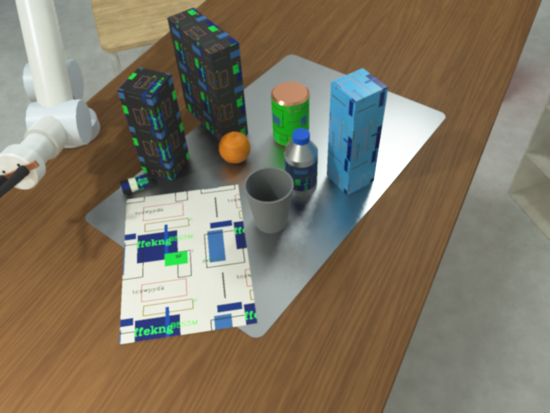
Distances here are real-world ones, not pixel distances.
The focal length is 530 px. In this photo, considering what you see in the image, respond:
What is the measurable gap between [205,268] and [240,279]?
65mm

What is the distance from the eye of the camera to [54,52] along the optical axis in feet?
2.993

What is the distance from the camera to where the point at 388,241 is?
0.904 m

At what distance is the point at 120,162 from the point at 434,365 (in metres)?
1.092

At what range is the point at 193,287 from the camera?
857 millimetres

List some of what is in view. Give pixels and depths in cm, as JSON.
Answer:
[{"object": "battery", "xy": [134, 184], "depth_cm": 98.6}, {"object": "box", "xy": [355, 129], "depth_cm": 85.8}]

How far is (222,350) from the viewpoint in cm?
78.4

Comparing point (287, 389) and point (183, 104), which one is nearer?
point (287, 389)

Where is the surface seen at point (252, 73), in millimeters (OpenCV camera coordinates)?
(-52, -313, 1242)

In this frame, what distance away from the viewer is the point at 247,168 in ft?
3.384

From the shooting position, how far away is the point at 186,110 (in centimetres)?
116.1

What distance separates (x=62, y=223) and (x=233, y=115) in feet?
1.237

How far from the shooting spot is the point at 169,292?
853mm

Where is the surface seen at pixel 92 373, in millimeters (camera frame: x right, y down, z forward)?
(-265, 242, 769)

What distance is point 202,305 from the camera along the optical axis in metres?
0.834

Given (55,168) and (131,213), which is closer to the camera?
(131,213)

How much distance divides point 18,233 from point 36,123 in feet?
0.677
